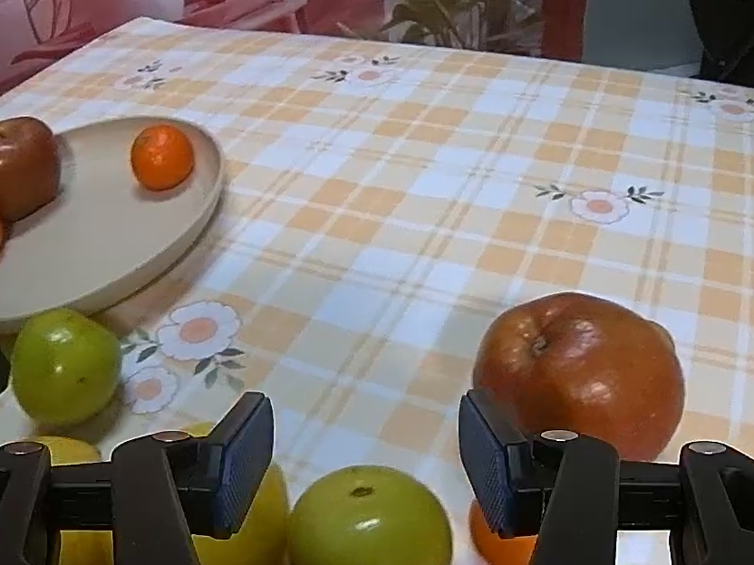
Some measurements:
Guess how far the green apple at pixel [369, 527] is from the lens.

Roughly 0.171 m.

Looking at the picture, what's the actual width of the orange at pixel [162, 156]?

Somewhere near 0.038 m.

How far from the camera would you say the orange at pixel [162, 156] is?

About 0.381 m from the camera.

